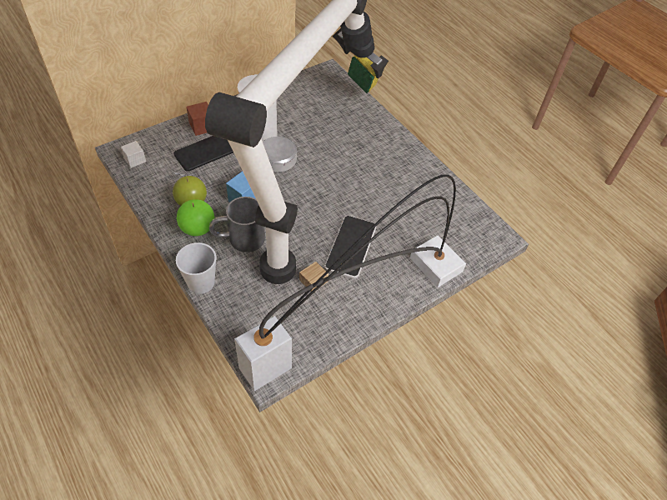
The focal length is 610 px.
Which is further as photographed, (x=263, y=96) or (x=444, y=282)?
(x=444, y=282)

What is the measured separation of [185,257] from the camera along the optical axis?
3.686 feet

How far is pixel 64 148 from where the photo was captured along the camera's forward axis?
2.319 metres

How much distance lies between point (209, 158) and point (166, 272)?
0.773m

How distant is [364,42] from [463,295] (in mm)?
1025

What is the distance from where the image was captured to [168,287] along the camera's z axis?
6.478 feet

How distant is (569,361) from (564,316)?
0.541ft

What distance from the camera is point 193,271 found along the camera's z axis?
1.159 metres

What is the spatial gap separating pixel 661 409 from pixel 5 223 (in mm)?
2212

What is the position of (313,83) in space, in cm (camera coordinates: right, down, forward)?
(-5.2, -42.2, 153.5)

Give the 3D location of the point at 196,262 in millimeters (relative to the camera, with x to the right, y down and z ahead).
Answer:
(-260, 23, 1148)

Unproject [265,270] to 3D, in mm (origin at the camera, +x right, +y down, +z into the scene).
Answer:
(-129, 39, 1145)

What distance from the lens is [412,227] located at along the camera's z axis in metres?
1.272

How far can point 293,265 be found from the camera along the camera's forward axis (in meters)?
1.155

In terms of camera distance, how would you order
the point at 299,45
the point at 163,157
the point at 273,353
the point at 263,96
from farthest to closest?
1. the point at 163,157
2. the point at 273,353
3. the point at 299,45
4. the point at 263,96

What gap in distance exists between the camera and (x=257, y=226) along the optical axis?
1.158m

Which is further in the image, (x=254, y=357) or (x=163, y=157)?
(x=163, y=157)

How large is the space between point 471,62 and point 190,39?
1.635 metres

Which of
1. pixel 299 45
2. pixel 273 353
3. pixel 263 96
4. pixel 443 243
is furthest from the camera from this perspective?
pixel 443 243

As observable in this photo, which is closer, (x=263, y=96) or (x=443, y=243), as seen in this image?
(x=263, y=96)

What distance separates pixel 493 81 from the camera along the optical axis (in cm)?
272.2

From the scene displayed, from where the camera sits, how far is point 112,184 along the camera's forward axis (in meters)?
1.737

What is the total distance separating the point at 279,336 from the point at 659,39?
6.440 ft
